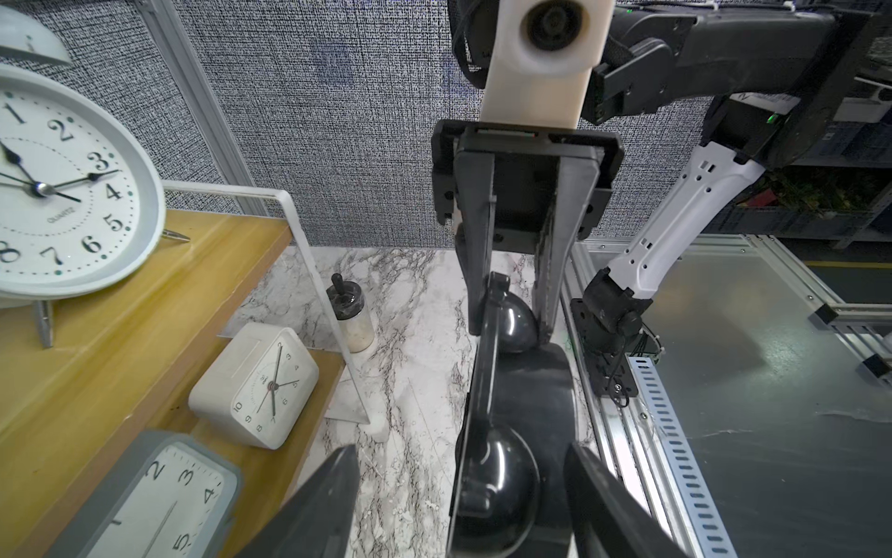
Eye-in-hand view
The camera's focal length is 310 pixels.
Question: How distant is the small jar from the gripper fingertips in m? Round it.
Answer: approx. 0.43 m

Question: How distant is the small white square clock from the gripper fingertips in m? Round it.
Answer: approx. 0.23 m

